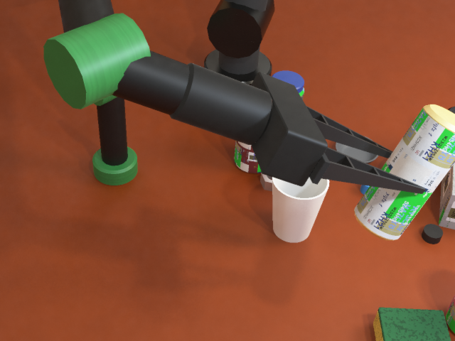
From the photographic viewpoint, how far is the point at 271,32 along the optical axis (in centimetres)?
151.8

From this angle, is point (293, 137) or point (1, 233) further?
point (1, 233)

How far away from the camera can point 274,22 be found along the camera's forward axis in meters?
1.55

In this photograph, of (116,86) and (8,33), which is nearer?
(116,86)

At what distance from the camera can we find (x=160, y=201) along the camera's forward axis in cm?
109.9

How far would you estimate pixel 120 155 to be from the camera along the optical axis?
109.4 centimetres

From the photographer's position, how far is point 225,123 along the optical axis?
1.779 feet

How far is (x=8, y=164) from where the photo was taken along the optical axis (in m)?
1.14

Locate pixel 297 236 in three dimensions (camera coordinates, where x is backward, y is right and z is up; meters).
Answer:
(-1.035, 0.111, -0.105)

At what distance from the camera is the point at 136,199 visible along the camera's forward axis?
109.8 cm

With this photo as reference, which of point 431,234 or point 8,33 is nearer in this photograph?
point 431,234

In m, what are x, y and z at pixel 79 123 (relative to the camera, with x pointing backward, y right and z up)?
(-1.234, -0.280, 0.088)

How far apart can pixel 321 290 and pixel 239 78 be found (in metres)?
0.51

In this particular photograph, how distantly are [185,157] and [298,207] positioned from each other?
11.27 inches

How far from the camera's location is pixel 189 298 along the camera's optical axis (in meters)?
0.96

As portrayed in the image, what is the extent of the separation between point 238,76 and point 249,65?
32 mm

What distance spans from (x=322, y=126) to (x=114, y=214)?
1.771 feet

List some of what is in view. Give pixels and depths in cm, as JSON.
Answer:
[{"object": "cup", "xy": [296, 210], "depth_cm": 98.4}]
